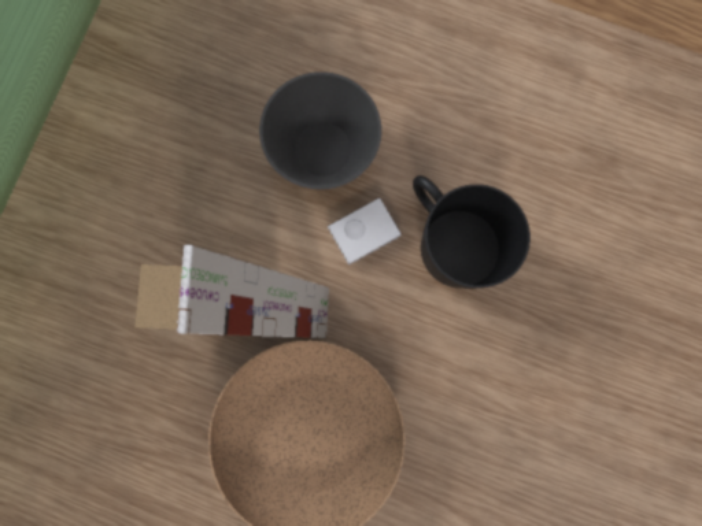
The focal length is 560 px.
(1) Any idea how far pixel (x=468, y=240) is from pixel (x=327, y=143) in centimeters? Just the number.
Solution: 17.8
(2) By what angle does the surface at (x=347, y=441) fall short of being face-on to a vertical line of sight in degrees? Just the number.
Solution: 0
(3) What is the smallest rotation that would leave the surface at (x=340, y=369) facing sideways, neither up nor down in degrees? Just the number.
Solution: 57
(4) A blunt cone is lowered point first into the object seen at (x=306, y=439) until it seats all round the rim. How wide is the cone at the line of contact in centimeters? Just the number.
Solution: 17.4
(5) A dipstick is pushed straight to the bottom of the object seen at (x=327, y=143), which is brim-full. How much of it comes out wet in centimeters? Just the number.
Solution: 5.6
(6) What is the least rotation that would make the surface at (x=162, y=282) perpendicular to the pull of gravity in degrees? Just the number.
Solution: 0
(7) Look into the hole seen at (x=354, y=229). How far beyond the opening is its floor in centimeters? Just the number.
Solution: 0.5
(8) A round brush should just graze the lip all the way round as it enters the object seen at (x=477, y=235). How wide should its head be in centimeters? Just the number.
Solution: 9.0
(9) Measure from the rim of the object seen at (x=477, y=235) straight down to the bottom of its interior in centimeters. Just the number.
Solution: 7.5
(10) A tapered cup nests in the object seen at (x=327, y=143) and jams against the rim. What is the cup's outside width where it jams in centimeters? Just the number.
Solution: 11.0
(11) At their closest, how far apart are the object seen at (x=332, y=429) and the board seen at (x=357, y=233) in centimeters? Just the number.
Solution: 8.4
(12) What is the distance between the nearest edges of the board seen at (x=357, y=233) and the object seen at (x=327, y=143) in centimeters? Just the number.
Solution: 3.3
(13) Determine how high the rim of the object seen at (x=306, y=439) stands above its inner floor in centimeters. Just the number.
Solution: 3.9
